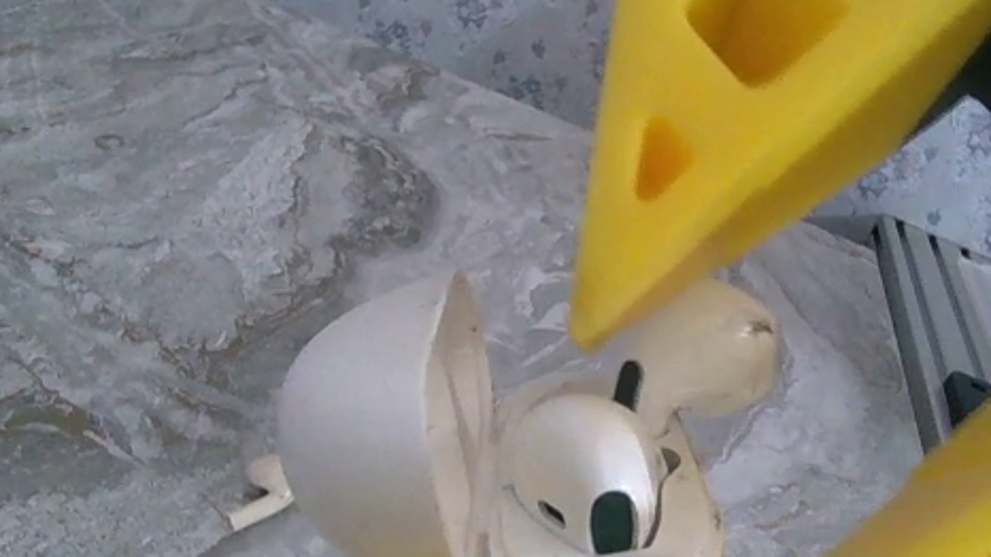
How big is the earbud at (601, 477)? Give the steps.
Real size ≈ 1.4 cm
Opposite edges: (524, 418), (653, 518)
Apparent size = √((653 - 524)² + (518 - 418)²) = 163 px
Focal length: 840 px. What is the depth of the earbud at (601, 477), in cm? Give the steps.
Depth = focal length · real size / apparent size = 840 · 1.4 / 163 = 7.2 cm
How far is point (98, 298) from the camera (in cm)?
32.0
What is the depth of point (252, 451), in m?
0.291
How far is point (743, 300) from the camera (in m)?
0.087
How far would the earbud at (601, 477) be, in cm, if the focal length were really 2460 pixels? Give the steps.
Depth = focal length · real size / apparent size = 2460 · 1.4 / 163 = 21.1 cm
